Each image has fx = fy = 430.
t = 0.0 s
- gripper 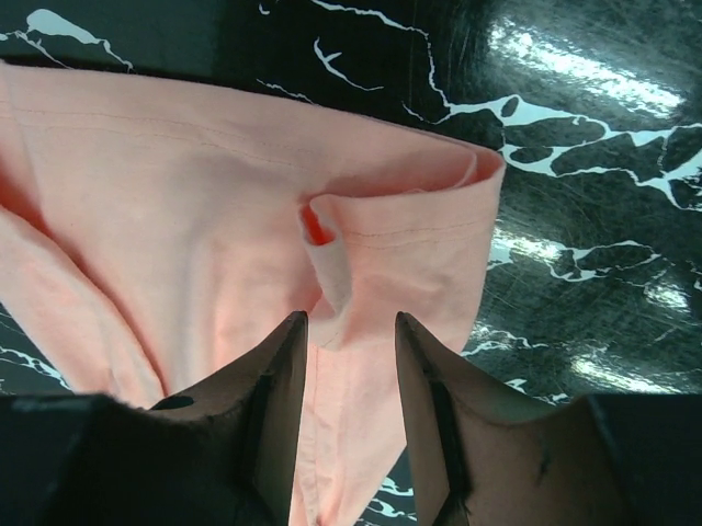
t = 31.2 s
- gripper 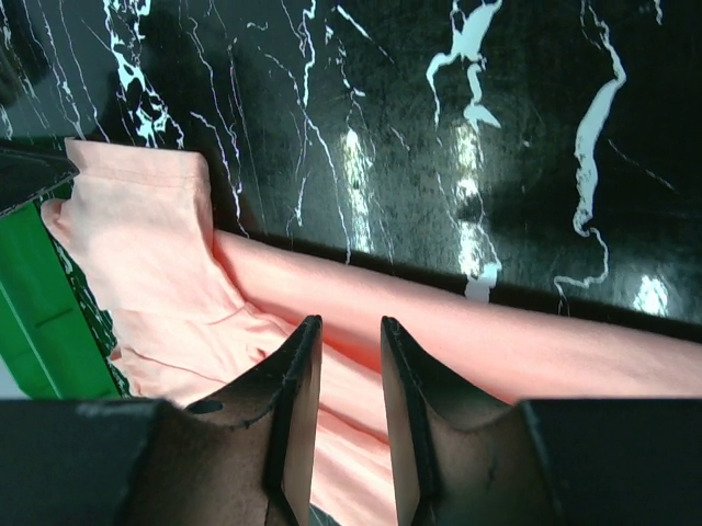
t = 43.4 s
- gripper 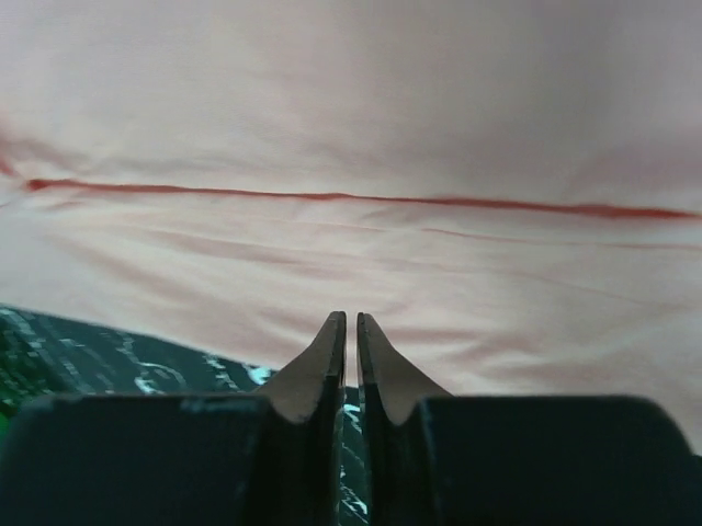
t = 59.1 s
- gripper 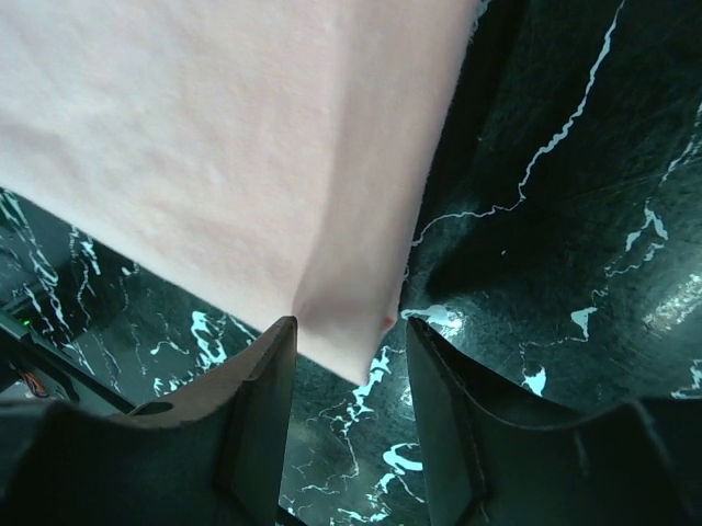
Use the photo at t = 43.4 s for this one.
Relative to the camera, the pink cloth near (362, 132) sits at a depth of 7 inches.
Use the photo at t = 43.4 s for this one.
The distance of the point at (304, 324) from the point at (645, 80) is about 7 inches.
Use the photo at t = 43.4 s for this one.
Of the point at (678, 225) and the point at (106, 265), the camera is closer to the point at (678, 225).
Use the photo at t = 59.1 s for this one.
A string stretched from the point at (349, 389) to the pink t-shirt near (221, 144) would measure 5 inches.
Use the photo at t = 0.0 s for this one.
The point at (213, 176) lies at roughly 7 inches from the camera.
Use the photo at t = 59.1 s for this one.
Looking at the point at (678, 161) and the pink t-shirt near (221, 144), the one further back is the pink t-shirt near (221, 144).
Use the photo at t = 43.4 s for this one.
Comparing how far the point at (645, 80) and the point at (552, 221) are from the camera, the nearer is the point at (645, 80).
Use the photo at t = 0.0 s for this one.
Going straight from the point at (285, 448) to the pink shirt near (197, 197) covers 5 inches.
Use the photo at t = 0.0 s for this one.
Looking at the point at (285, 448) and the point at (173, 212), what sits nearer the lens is the point at (285, 448).
